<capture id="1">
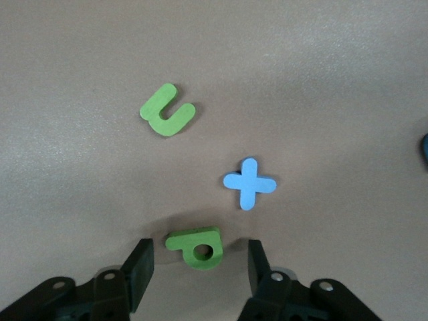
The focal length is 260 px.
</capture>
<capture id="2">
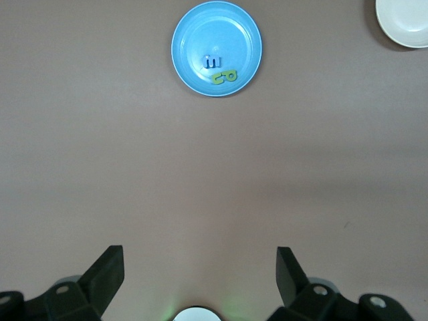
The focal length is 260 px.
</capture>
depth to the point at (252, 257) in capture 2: 68.0 cm
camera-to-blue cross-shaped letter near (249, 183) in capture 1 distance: 14.4 cm
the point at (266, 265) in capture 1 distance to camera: 12.8 cm
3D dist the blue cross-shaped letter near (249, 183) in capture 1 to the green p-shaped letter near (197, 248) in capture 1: 5.2 cm
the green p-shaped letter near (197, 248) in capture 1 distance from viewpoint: 15.8 cm
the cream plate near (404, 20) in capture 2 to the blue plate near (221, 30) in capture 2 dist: 39.6 cm
